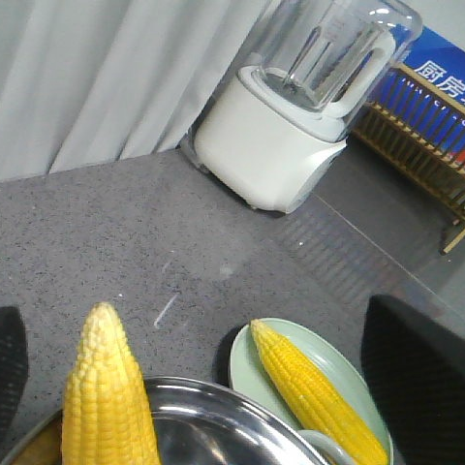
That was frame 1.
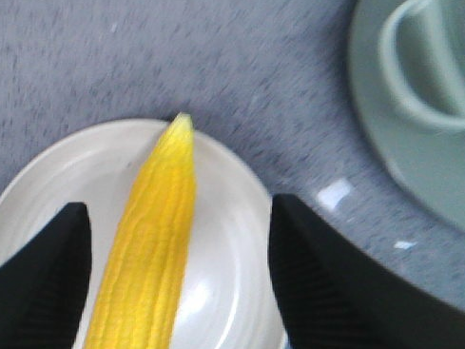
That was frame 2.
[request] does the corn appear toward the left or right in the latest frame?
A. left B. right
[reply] A
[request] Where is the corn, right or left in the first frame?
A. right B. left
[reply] A
